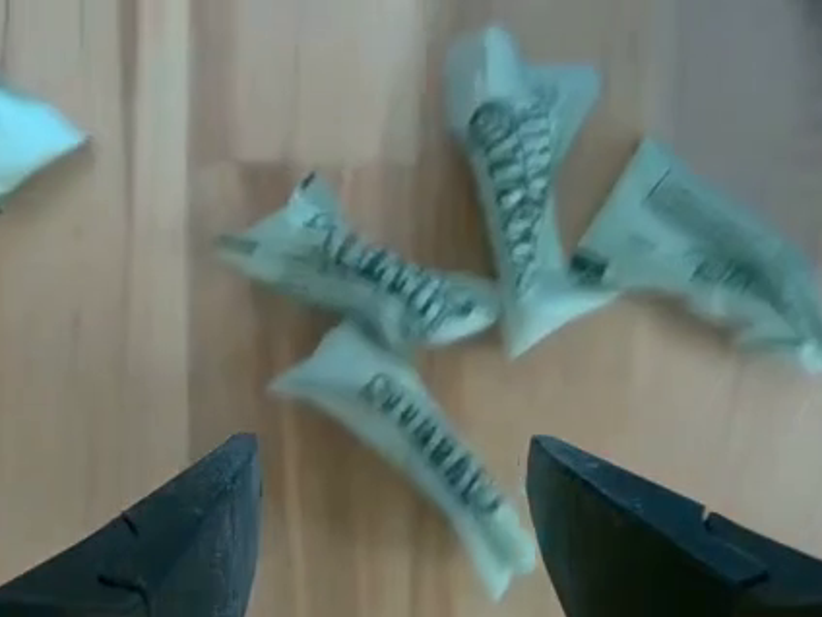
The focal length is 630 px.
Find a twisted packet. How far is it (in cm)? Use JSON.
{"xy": [516, 105], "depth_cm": 11.5}
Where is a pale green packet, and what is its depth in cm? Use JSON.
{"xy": [675, 243], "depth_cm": 11.9}
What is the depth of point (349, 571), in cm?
12.5
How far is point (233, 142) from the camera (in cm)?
12.0
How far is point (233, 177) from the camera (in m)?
0.120
